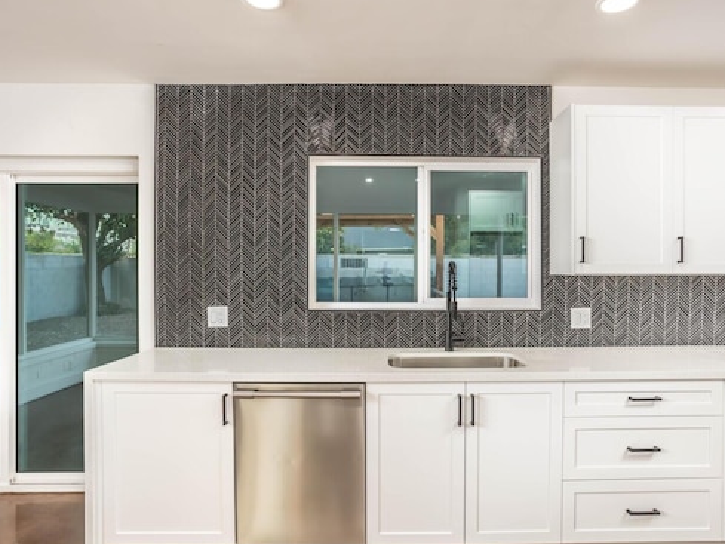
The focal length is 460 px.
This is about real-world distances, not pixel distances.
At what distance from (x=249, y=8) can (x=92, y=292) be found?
193 cm

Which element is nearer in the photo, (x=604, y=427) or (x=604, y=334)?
(x=604, y=427)

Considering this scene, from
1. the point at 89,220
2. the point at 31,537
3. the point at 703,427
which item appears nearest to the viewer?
the point at 703,427

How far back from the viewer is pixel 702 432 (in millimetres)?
1949

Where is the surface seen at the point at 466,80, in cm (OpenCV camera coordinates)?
(59, -108, 257)

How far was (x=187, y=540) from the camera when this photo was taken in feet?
6.81

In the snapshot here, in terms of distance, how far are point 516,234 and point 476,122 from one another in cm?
70

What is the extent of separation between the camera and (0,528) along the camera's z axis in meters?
2.45

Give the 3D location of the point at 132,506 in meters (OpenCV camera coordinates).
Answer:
(-1.01, 1.04, 2.08)

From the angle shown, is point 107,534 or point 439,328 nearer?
point 107,534

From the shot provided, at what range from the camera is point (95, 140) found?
108 inches

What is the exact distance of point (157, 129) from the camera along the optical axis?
2.72 m

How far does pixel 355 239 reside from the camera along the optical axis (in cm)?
274

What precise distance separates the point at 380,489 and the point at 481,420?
55cm

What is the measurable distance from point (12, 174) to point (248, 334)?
1695 millimetres

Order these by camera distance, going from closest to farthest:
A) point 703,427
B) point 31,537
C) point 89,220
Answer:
point 703,427 → point 31,537 → point 89,220

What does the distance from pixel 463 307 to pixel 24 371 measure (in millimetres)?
2661

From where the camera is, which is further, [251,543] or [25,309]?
[25,309]

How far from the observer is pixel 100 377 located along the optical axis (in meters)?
2.07

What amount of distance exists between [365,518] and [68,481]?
193 cm

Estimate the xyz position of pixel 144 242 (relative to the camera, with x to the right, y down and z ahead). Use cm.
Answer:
(-125, -17, 273)

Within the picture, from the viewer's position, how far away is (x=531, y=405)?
198 cm

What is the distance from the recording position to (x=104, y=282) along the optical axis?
9.42 ft
